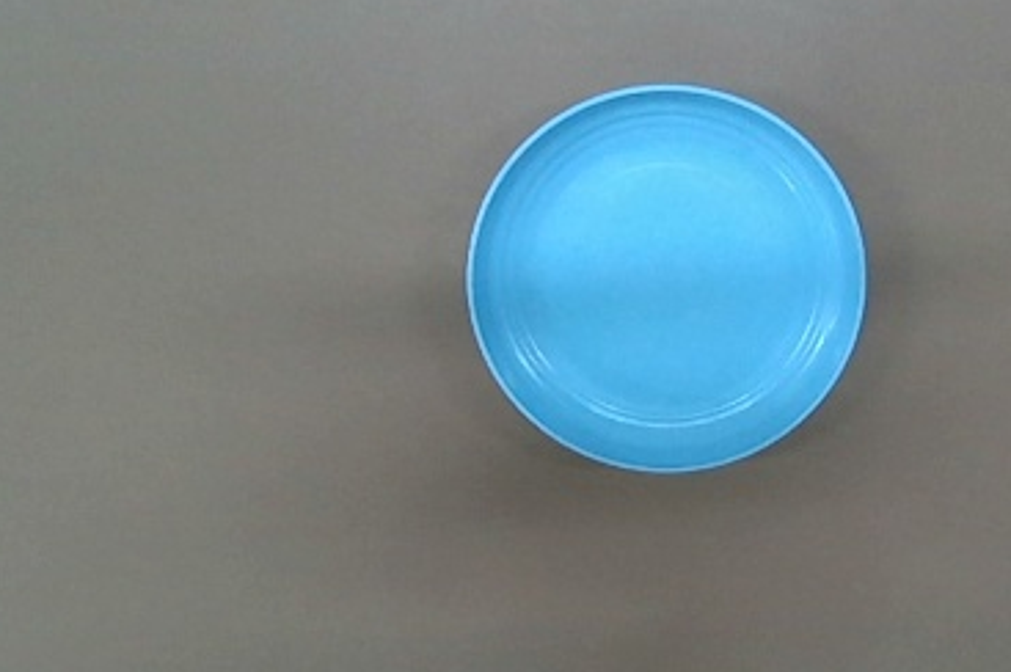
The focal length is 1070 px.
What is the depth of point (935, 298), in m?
0.556
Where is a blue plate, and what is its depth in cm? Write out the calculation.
Location: (670, 279)
Opposite edges: (466, 279), (866, 279)
Size in pixels = 866 - 466 = 400 px
Physical size: about 19.7 cm
Depth = focal length * physical size / size in pixels = 1070 * 19.7 / 400 = 52.7 cm
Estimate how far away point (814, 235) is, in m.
0.536
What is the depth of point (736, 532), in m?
0.591
